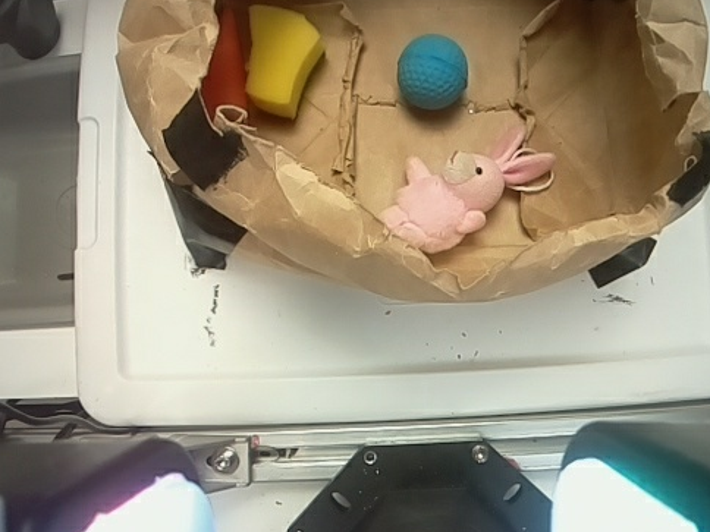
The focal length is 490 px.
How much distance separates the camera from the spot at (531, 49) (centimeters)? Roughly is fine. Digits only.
29
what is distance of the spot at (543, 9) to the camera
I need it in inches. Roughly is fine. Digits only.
11
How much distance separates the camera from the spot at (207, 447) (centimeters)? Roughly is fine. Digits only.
27
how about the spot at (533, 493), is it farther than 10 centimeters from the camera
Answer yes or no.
Yes.
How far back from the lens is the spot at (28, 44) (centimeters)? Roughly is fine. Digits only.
31
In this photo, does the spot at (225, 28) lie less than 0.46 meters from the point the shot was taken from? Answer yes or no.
Yes.
